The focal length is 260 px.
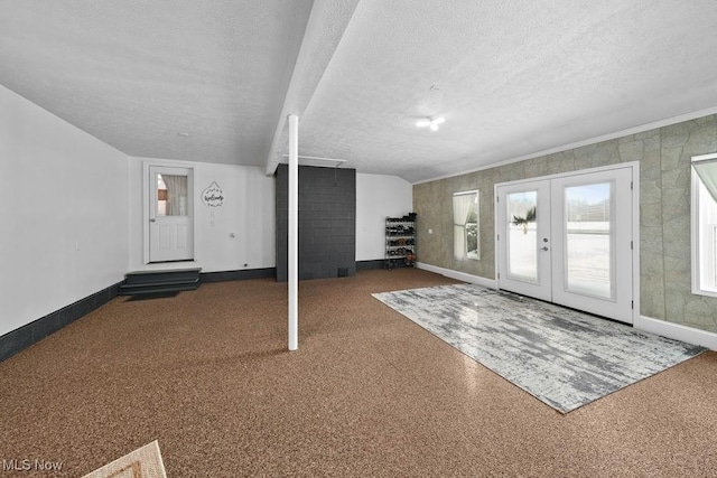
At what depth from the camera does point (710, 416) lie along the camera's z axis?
1749 millimetres

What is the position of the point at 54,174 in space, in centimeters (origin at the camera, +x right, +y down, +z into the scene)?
(-373, -80, 314)

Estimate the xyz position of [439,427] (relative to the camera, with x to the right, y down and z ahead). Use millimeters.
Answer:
(521, 1207, 1646)

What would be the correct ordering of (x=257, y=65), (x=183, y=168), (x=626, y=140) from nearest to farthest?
(x=257, y=65)
(x=626, y=140)
(x=183, y=168)

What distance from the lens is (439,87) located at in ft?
8.54

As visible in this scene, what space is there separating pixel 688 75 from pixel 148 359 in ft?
18.3

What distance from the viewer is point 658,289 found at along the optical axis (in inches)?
120

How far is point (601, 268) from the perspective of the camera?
3.57 meters

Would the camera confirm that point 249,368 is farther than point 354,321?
No

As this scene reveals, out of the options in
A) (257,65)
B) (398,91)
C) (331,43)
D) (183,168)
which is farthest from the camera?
(183,168)

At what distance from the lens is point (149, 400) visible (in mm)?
1892

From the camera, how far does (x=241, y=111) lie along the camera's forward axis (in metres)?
3.13

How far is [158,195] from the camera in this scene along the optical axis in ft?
18.3

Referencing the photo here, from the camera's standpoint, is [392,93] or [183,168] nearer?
[392,93]

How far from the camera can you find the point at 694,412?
1.79m

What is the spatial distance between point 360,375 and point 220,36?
9.35 ft

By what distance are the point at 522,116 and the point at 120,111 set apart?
4962mm

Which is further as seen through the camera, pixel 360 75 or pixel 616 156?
pixel 616 156

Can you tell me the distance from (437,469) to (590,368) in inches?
76.8

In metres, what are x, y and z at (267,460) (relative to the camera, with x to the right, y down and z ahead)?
(-0.50, 1.21, 1.40)

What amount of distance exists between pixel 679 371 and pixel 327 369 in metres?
3.14

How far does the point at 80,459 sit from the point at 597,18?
4.08 m

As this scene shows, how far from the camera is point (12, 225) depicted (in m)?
2.59
